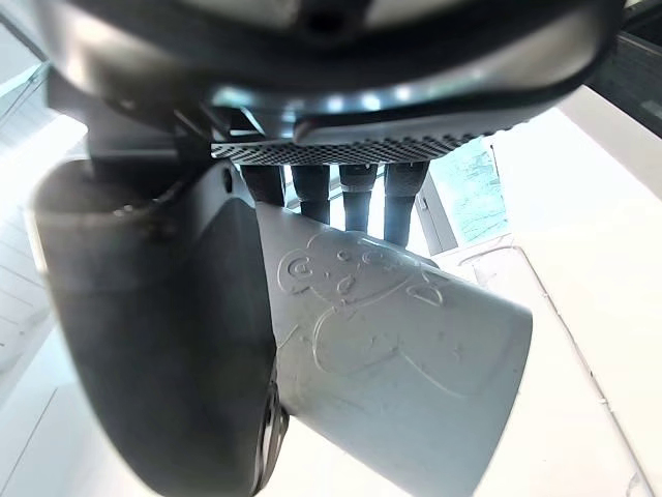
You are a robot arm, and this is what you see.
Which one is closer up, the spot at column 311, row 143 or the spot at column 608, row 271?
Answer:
The spot at column 311, row 143
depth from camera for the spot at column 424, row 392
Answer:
About 0.074 m
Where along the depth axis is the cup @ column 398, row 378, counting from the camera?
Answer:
About 0.076 m
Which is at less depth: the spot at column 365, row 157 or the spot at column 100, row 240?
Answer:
The spot at column 100, row 240
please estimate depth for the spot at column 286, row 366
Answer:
About 0.082 m
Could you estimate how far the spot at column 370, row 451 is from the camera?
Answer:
About 0.077 m
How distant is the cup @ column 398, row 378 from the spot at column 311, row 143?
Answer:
About 0.058 m
